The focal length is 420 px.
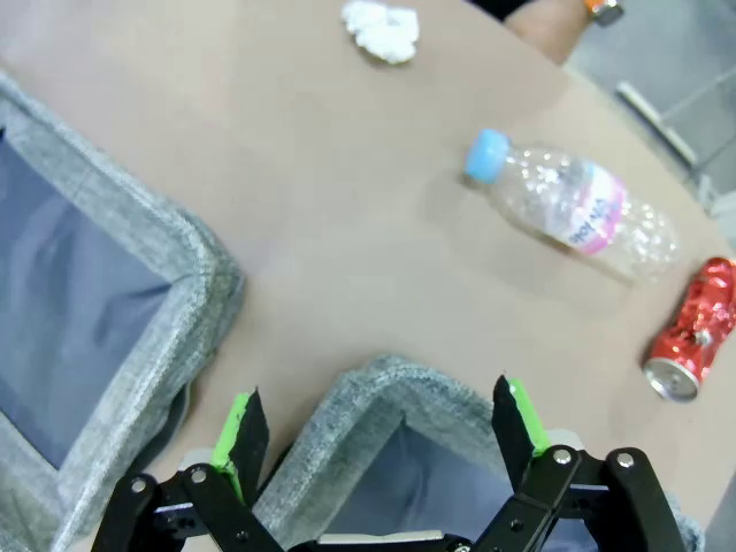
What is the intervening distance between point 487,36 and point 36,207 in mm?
365

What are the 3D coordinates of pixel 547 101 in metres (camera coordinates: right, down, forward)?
(0.145, -0.147, 0.292)

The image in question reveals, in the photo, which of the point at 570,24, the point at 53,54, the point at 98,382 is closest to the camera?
the point at 98,382

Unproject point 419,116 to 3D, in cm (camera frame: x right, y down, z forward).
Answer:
(3.7, -11.7, 27.3)

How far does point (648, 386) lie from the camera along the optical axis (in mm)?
275

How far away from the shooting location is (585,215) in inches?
9.01

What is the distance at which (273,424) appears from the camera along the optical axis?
0.774 ft

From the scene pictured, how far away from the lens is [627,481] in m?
0.077

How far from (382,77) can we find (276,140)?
0.089 meters

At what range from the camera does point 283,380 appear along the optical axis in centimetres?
24.0

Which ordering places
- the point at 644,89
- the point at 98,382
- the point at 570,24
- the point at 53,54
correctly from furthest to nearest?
the point at 644,89
the point at 570,24
the point at 53,54
the point at 98,382

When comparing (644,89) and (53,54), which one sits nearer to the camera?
(53,54)

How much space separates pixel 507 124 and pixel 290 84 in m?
0.159

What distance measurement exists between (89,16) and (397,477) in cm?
43.2

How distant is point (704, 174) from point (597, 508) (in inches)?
77.26

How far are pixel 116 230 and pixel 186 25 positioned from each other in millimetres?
169

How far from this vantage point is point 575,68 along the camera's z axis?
1375mm

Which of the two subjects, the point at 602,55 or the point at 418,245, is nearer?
the point at 418,245

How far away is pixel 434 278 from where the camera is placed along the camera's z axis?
0.854ft

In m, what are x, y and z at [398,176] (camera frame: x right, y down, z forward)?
(0.021, -0.071, 0.266)

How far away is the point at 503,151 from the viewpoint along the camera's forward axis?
0.234 metres

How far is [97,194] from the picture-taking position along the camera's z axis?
0.227 m
